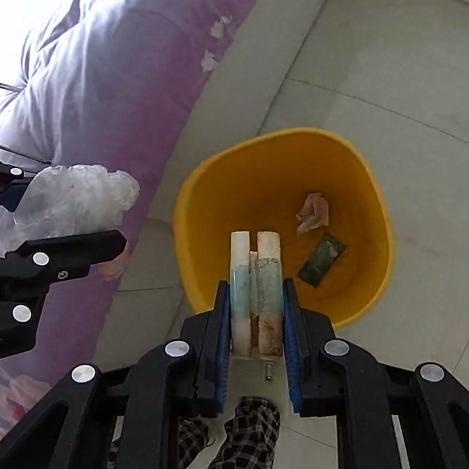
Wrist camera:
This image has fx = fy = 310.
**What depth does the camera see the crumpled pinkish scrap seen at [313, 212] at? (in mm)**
490 millimetres.

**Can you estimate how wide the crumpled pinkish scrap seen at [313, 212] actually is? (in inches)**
2.0 inches.

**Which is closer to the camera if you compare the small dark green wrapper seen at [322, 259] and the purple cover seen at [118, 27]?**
The purple cover.

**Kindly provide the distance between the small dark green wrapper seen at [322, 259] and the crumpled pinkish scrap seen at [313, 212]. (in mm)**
78 millimetres.

